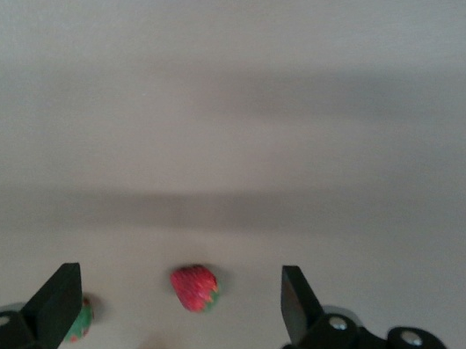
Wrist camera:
> How wide do my fingers need to spread to hold the red strawberry at pixel (x=193, y=283), in millimetres? Tell me briefly.
roughly 31 mm
> Say the depth of the red strawberry at pixel (x=193, y=283). Measure in millimetres. Answer in a sentence.
The red strawberry at pixel (x=193, y=283) sits about 252 mm away.
